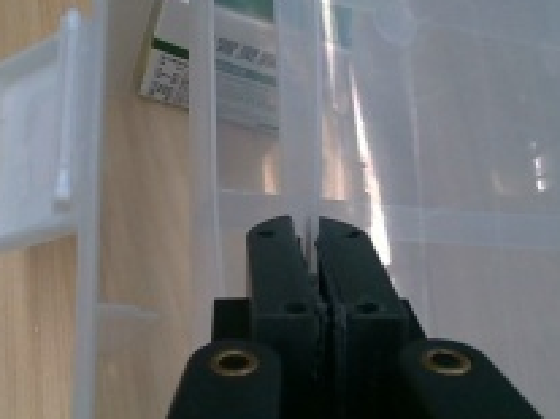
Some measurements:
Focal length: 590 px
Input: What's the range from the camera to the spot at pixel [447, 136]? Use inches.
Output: 9.4 inches
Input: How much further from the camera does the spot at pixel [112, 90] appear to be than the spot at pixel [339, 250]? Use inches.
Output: 6.8 inches
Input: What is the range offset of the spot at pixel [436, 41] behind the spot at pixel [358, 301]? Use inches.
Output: 6.4 inches
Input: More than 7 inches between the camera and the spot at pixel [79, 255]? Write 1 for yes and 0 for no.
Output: 1
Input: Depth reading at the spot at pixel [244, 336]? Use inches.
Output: 3.5 inches
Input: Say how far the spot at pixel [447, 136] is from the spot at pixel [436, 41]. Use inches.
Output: 1.6 inches
